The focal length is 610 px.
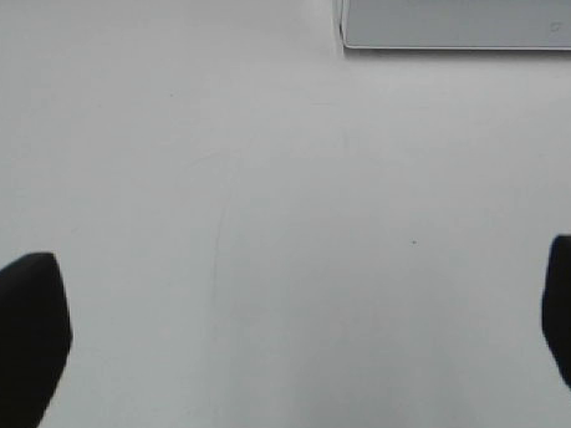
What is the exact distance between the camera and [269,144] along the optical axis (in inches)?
18.35

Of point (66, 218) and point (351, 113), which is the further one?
point (351, 113)

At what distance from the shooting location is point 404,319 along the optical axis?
38.3 cm

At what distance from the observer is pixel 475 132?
18.56 inches

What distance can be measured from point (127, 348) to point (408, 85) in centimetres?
29.9

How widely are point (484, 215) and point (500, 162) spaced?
0.053 meters

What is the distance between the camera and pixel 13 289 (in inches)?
4.10

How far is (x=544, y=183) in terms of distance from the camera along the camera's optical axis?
44.2 centimetres

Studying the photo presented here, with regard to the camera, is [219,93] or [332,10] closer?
[219,93]

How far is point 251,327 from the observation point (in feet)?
1.247

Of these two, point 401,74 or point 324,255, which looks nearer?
point 324,255

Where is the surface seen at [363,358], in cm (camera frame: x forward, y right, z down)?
(36.9, 4.6, 8.5)

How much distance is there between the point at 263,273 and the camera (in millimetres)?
402

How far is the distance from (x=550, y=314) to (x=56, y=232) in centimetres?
36.2

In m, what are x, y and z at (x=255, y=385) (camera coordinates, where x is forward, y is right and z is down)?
(0.360, -0.017, 0.096)

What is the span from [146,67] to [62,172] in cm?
12.2

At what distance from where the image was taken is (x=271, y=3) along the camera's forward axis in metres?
0.570

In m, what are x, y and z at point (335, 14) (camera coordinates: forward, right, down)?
(0.559, 0.046, -0.186)

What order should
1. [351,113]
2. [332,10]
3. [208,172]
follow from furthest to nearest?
[332,10] > [351,113] > [208,172]

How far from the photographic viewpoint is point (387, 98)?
494 mm

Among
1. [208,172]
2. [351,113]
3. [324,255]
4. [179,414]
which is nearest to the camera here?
[179,414]

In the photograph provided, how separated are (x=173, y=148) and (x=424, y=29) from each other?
228 millimetres

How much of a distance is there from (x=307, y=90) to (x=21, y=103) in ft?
0.747
